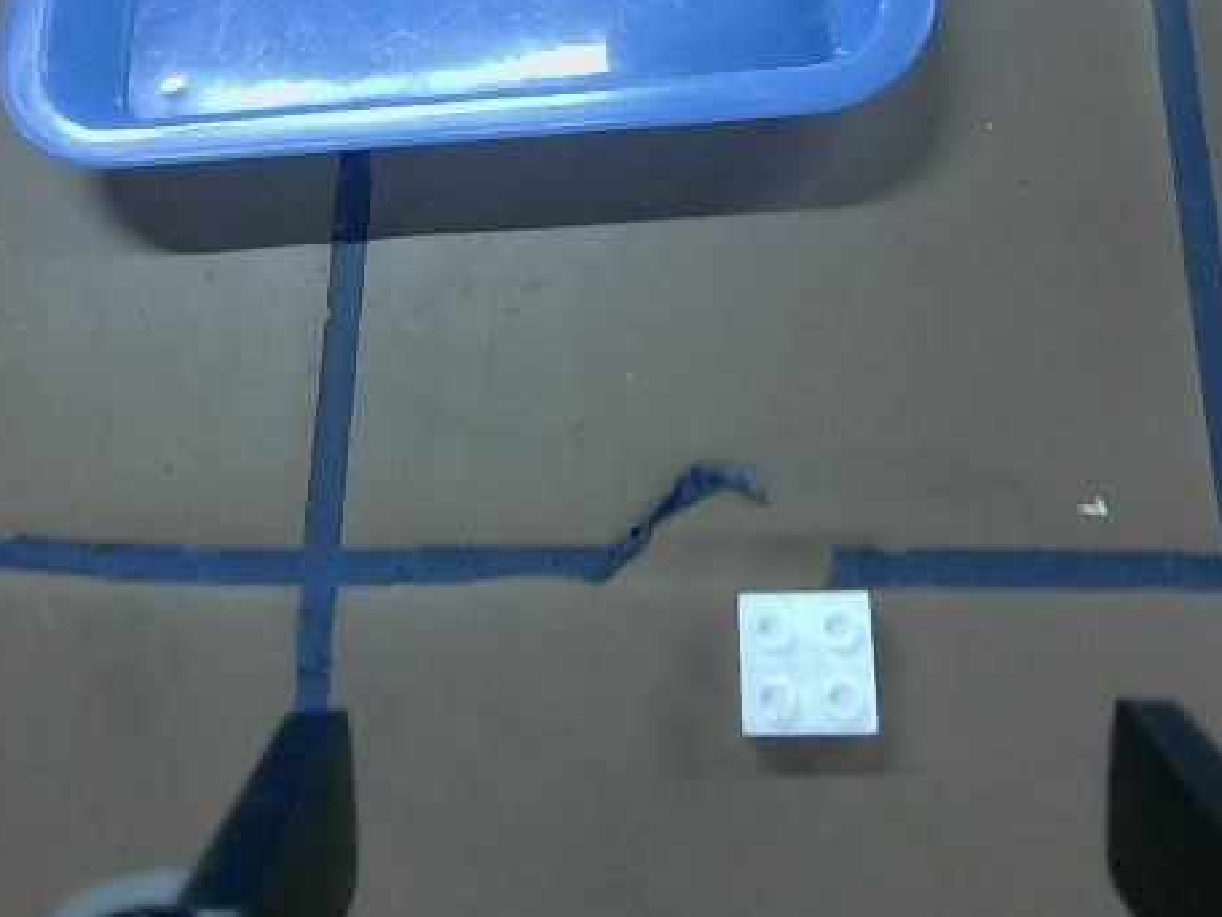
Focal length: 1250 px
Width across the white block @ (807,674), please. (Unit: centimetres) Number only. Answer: 3.1
